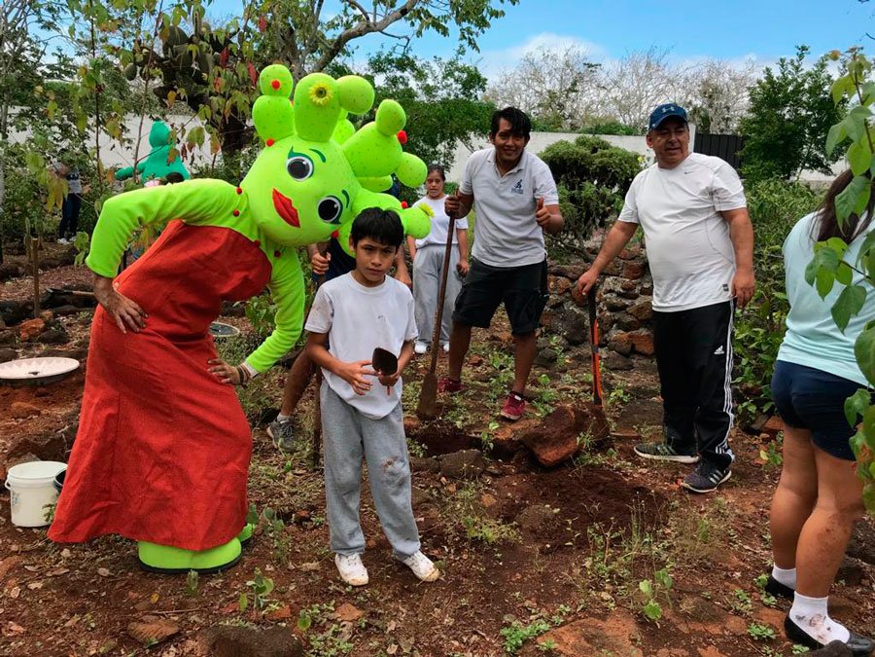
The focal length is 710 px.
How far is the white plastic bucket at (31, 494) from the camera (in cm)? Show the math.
Edge pixels: (36, 460), (35, 527)
Real size ≈ 29.1 cm
Apparent size = √((36 - 35)² + (527 - 460)²) = 67 px
Distance = focal length · real size / apparent size = 710 · 29.1 / 67 = 308.4 cm
